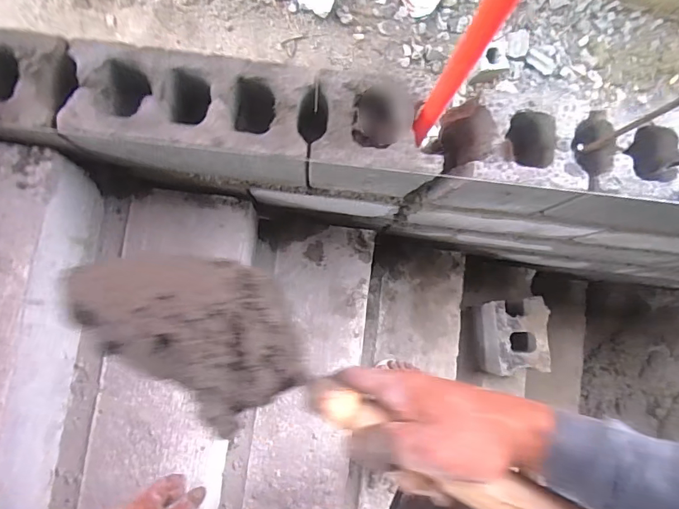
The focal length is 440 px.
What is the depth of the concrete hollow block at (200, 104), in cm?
76.9
